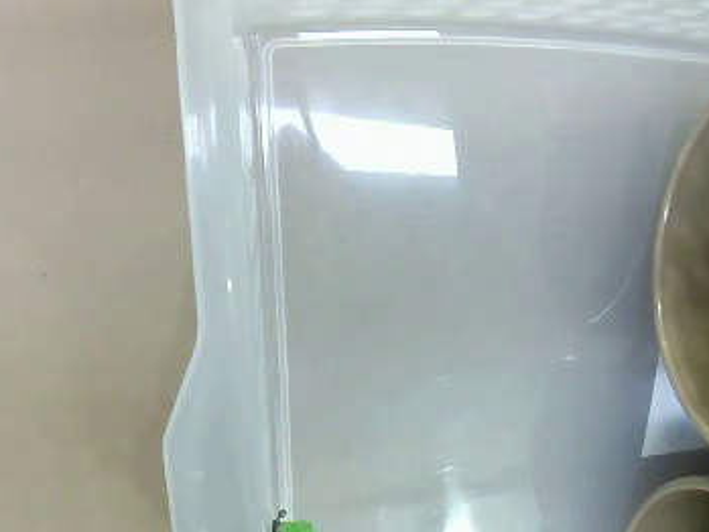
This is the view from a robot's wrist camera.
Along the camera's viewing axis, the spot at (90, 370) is 19.8 cm out.
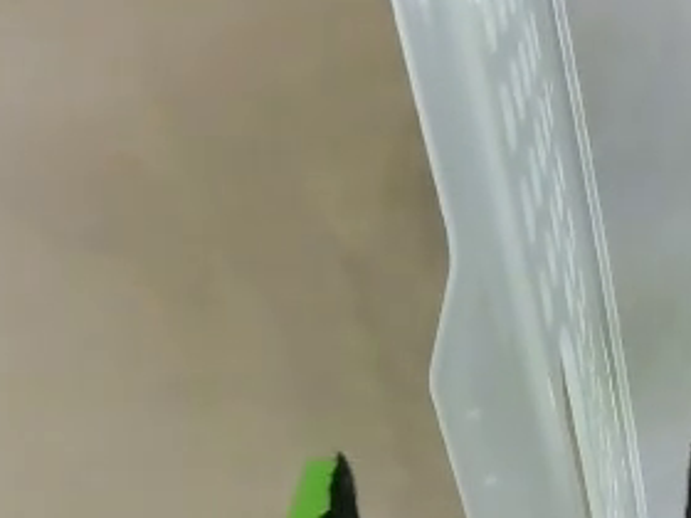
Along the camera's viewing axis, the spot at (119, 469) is 21.8 cm out.
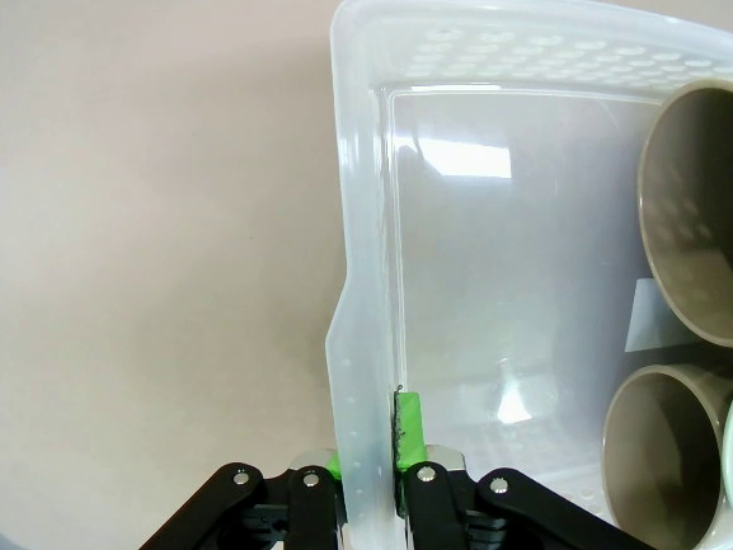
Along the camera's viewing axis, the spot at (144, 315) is 22.0 cm out.
